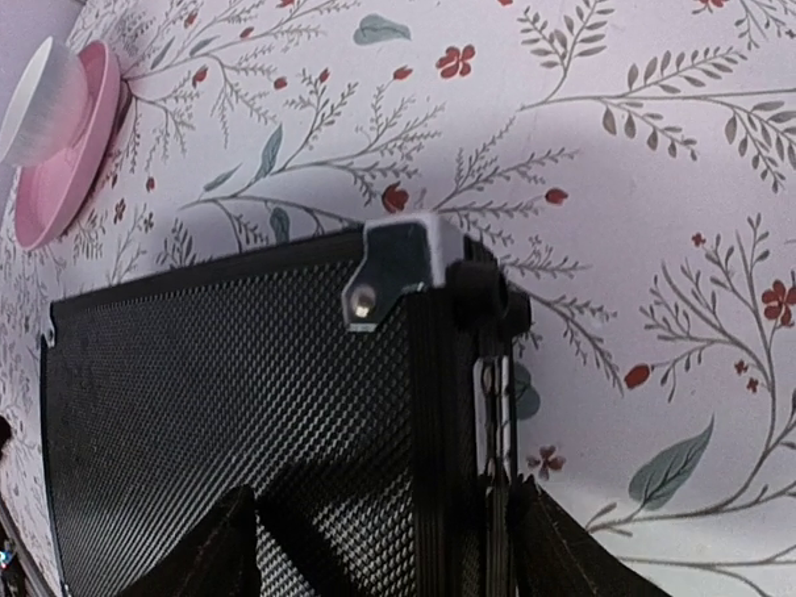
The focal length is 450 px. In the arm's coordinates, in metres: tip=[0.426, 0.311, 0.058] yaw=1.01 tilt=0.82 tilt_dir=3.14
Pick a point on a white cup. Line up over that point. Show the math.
White cup: pixel (49, 109)
Going straight down, the gripper lands at: (382, 508)
Error right in the picture ≈ -0.284 m
Error up in the picture ≈ 0.227 m
Picture right, in the arm's axes = (cos(yaw), sin(yaw)) = (cos(1.01), sin(1.01)) = (0.532, 0.847)
Picture up, in the arm's axes = (-sin(yaw), cos(yaw)) = (-0.847, 0.532)
Move = error right × picture right + error up × picture up = -0.284 × (0.532, 0.847) + 0.227 × (-0.847, 0.532) = (-0.343, -0.120) m
New position = tip + move = (0.426, 0.311) + (-0.343, -0.120) = (0.083, 0.191) m
Distance to move = √((-0.343)² + (-0.120)²) = 0.363 m
Lined up before moving (within 0.02 m)? 0.363 ≥ 0.02, so no
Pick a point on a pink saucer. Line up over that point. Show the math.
Pink saucer: pixel (54, 188)
Going straight down, the gripper lands at: (382, 508)
Error right in the picture ≈ -0.363 m
Error up in the picture ≈ 0.197 m
Picture right, in the arm's axes = (cos(yaw), sin(yaw)) = (cos(1.01), sin(1.01)) = (0.532, 0.847)
Picture up, in the arm's axes = (-sin(yaw), cos(yaw)) = (-0.847, 0.532)
Move = error right × picture right + error up × picture up = -0.363 × (0.532, 0.847) + 0.197 × (-0.847, 0.532) = (-0.360, -0.203) m
New position = tip + move = (0.426, 0.311) + (-0.360, -0.203) = (0.066, 0.108) m
Distance to move = √((-0.360)² + (-0.203)²) = 0.413 m
Lined up before moving (within 0.02 m)? 0.413 ≥ 0.02, so no
